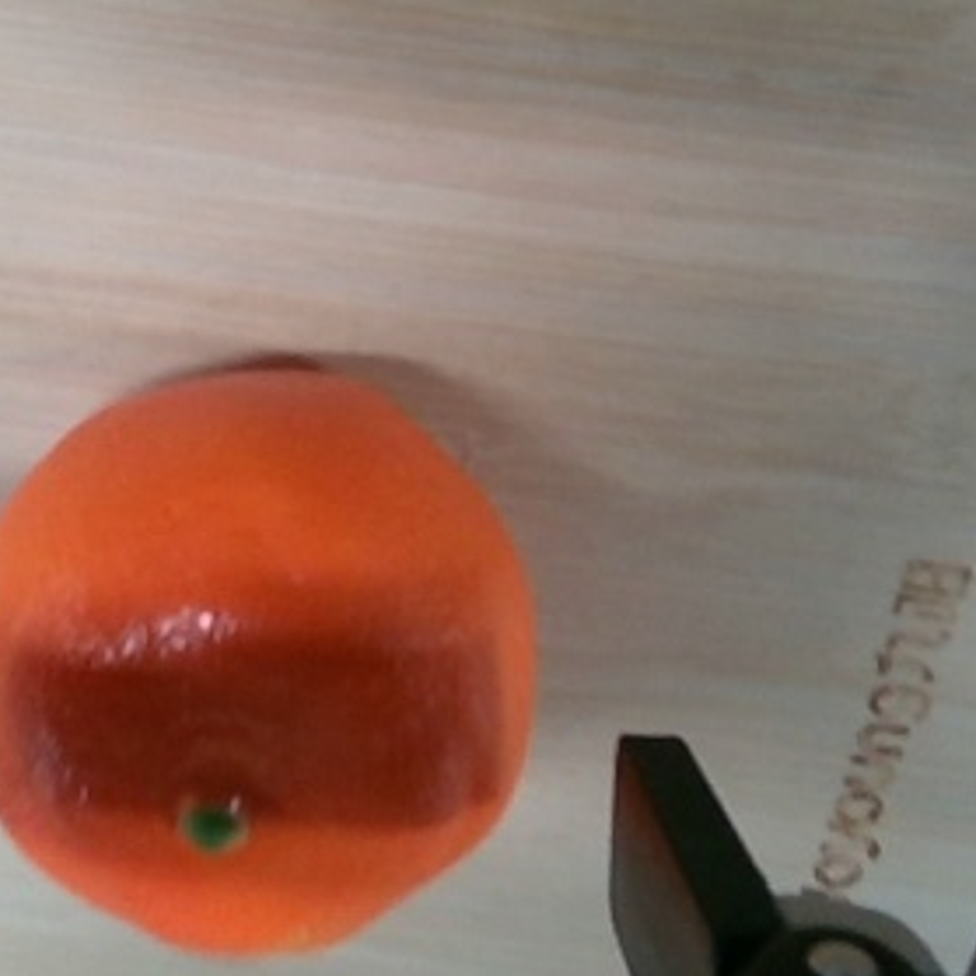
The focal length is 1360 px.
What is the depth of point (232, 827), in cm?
16.0
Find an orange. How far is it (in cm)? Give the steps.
Position in the image: (246, 652)
Edge pixels: (41, 871), (452, 460)
Span in the image = √((452 - 41)² + (871 - 460)²) = 581 px
True span ≈ 7.3 cm
Depth = focal length · true span / span in the image = 1360 · 7.3 / 581 = 17.1 cm
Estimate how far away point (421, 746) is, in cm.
16.0
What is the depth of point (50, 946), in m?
0.245
